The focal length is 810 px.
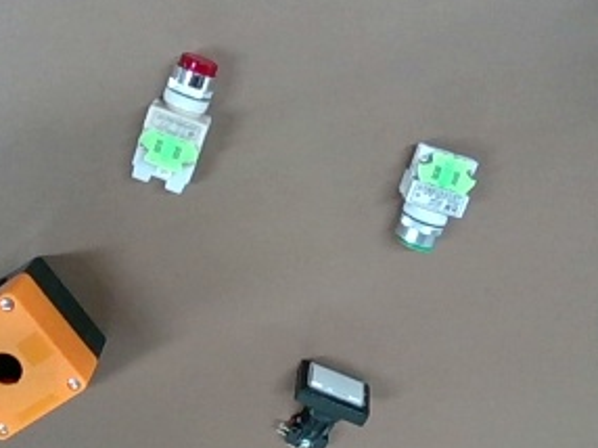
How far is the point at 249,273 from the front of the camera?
538mm

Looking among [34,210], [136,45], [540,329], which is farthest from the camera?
[540,329]

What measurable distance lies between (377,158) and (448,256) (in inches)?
3.25

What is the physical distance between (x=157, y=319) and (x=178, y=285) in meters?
0.029

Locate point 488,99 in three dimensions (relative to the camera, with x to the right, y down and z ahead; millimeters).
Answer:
(117, -77, 506)

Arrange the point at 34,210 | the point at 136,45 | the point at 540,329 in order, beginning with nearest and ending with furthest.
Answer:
the point at 136,45 → the point at 34,210 → the point at 540,329

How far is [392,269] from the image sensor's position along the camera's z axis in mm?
540

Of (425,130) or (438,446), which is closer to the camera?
(425,130)

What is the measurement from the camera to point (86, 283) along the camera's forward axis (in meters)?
0.537

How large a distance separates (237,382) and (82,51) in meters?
0.245

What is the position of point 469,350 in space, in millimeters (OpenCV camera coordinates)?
(115, 86, 561)

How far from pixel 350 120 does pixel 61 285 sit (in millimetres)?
218

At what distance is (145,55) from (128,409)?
0.809 feet

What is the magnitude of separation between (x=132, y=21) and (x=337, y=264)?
0.203 m

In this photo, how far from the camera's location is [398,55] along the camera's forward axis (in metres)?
0.495

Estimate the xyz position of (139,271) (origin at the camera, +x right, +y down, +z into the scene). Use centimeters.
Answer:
(-10.7, 3.1, 53.5)

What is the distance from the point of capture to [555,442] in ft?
1.924

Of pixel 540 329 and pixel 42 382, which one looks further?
pixel 540 329

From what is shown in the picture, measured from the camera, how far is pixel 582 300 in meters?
0.551

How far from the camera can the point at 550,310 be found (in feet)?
1.815

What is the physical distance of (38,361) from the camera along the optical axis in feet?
1.590

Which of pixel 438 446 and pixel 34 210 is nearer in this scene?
pixel 34 210

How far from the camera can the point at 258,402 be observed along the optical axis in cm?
56.9
